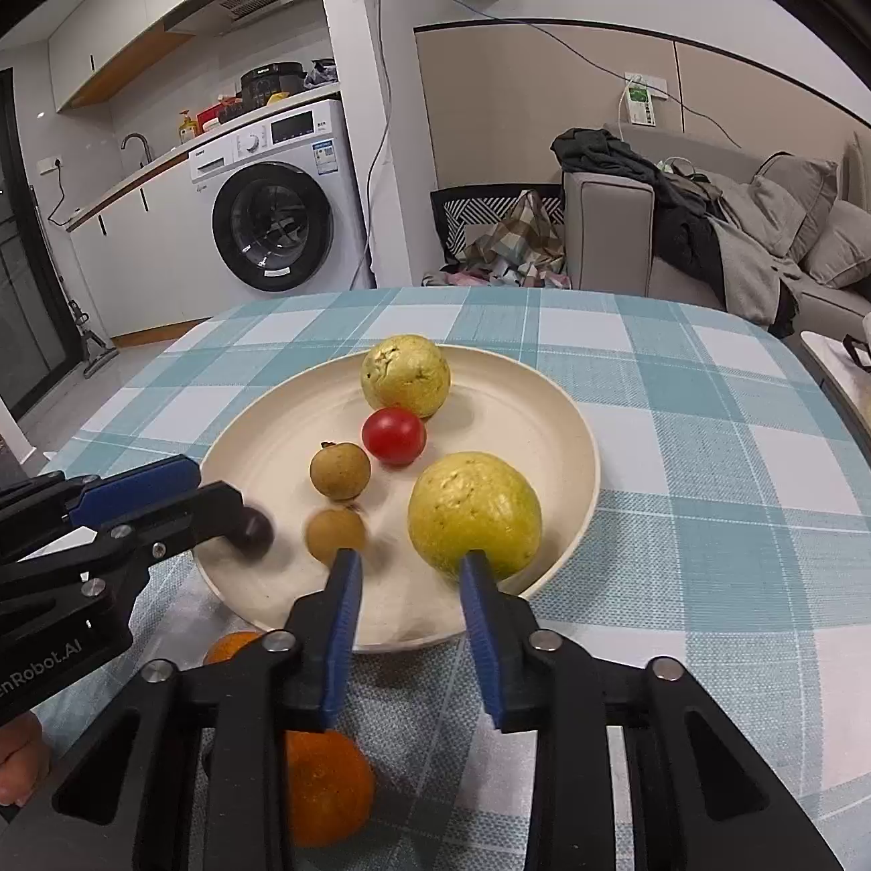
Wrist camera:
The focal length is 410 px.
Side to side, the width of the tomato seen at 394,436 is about 1.2 inches.
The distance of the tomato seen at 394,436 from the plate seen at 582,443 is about 3.5 inches.
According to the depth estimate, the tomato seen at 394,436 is 7.8 inches from the camera.
